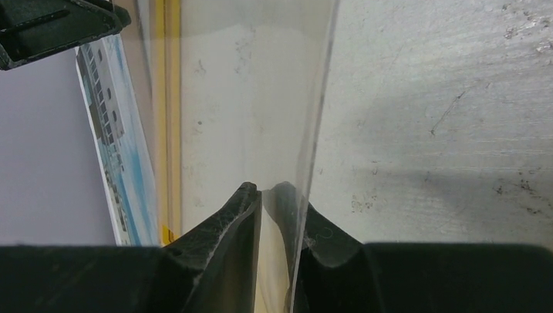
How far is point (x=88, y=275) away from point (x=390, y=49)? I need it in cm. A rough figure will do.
That's roughly 15 centimetres.

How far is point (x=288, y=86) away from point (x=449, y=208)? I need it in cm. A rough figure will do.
That's roughly 11 centimetres.

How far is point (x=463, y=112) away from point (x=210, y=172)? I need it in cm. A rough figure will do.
That's roughly 22 centimetres.

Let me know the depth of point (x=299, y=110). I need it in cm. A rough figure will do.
Estimated at 20 centimetres.

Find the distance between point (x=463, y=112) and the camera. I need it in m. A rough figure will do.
Close to 0.13 metres.

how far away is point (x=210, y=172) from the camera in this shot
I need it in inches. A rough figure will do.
Roughly 12 inches.

